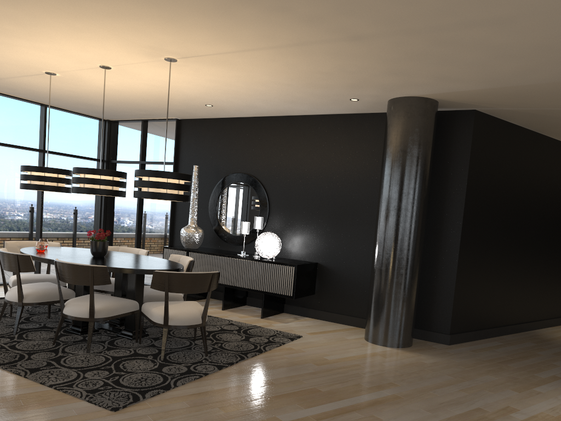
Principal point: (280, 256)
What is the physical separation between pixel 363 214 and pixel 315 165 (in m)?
0.96

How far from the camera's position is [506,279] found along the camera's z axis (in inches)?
252

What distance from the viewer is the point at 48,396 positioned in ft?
10.9

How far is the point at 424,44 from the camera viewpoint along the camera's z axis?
144 inches

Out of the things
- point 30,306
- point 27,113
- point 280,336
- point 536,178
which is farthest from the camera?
point 27,113

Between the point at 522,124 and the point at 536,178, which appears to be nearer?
the point at 522,124

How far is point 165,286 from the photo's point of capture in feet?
13.7

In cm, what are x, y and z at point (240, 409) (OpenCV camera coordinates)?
(-28, 106, 338)

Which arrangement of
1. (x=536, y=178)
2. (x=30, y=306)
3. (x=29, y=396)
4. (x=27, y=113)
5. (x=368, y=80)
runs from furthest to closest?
(x=27, y=113)
(x=536, y=178)
(x=30, y=306)
(x=368, y=80)
(x=29, y=396)

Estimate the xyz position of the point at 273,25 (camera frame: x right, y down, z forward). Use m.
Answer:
(-0.05, -1.69, 3.53)

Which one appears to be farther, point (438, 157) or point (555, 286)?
point (555, 286)

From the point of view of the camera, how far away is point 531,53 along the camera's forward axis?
366 centimetres

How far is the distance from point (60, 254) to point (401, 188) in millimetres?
3696

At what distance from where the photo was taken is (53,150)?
7.58 meters

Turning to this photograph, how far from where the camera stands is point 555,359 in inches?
214

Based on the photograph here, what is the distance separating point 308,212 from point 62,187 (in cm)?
306

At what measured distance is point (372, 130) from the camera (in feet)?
20.0

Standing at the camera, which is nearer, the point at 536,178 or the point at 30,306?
the point at 30,306

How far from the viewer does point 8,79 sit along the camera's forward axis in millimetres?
5926

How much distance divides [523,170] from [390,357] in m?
3.25

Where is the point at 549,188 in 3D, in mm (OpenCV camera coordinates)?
(3810, -962, 6843)

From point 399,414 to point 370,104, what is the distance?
3658 millimetres

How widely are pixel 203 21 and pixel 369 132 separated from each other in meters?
3.06
